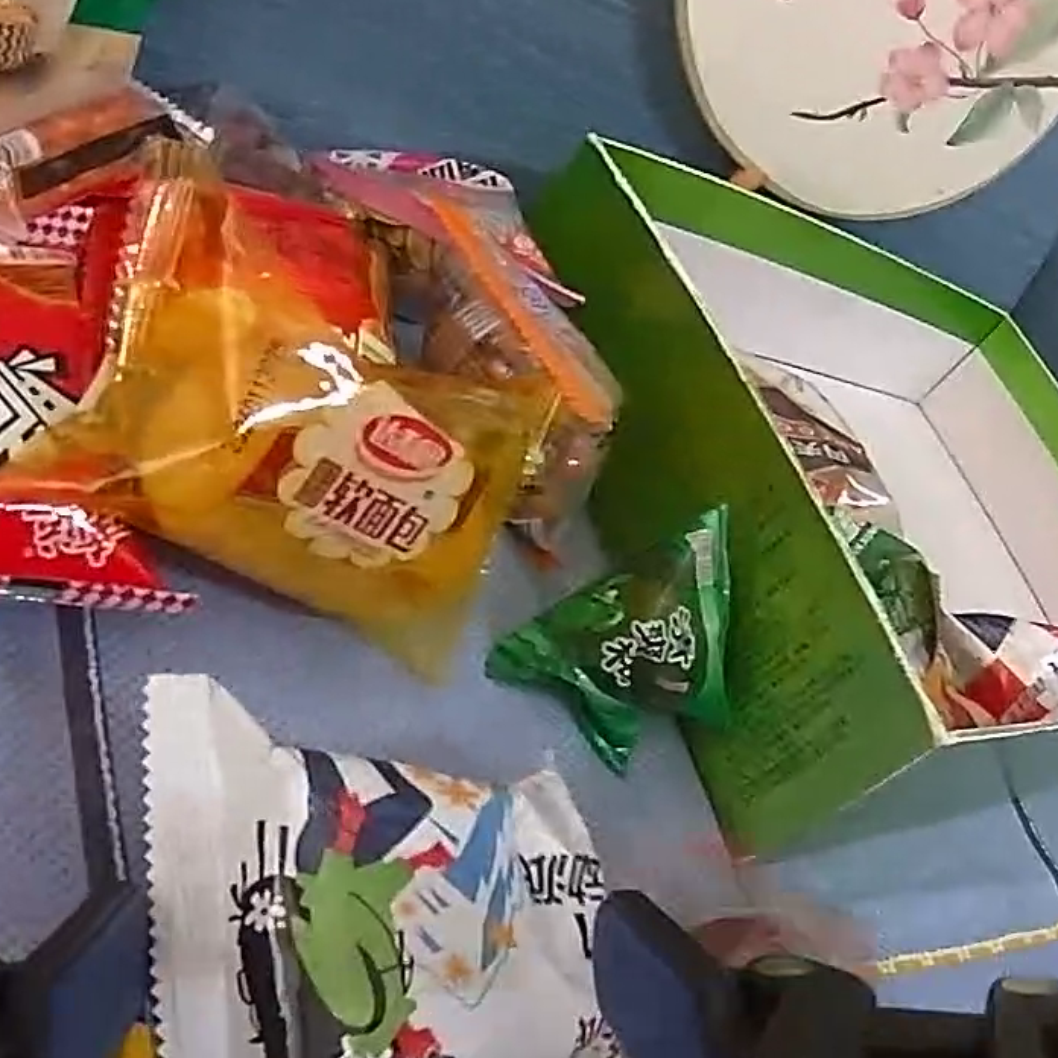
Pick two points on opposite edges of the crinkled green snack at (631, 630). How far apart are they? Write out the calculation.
Real span ≈ 3.9 cm
Edge pixels: (600, 579), (685, 718)
Apparent span = √((685 − 600)² + (718 − 579)²) = 163 px
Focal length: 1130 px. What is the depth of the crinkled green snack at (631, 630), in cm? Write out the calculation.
Depth = focal length × real span ÷ apparent span = 1130 × 3.9 ÷ 163 = 27.0 cm
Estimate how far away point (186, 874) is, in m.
0.142
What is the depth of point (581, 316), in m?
0.319
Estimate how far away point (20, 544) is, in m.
0.188
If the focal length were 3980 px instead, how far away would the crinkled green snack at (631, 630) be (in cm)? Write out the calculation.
Depth = focal length × real span ÷ apparent span = 3980 × 3.9 ÷ 163 = 95.2 cm
